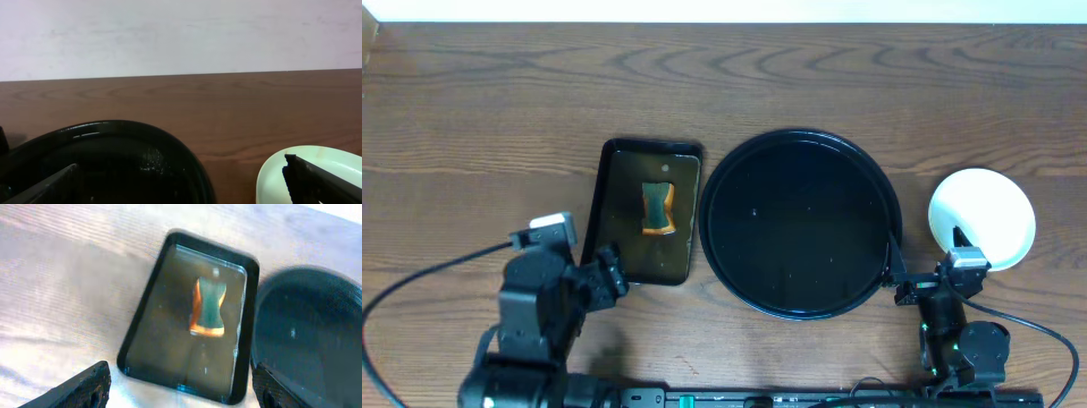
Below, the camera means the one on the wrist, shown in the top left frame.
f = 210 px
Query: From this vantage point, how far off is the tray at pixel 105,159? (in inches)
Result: It's about 13 inches away.
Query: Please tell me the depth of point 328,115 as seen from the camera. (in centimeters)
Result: Roughly 43 centimeters from the viewpoint.
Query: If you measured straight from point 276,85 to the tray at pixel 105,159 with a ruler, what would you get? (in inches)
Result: I'd say 19 inches.
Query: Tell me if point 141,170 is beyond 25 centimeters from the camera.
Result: yep
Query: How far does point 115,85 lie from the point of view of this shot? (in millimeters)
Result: Maybe 618 millimeters.
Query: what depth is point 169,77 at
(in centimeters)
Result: Looks like 65 centimeters.
